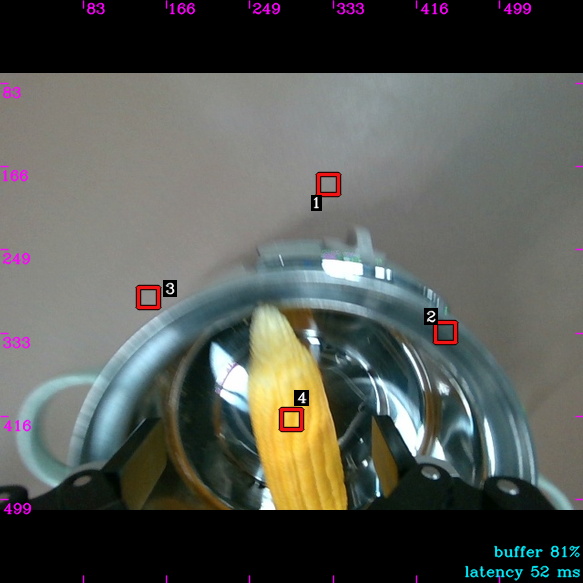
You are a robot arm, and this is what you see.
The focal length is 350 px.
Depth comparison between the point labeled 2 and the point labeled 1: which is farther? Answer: The point labeled 1
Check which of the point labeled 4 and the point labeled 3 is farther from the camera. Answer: The point labeled 3
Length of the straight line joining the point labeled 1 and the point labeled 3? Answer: Roughly 7.0 inches
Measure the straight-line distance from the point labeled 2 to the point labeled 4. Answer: Roughly 3.3 inches
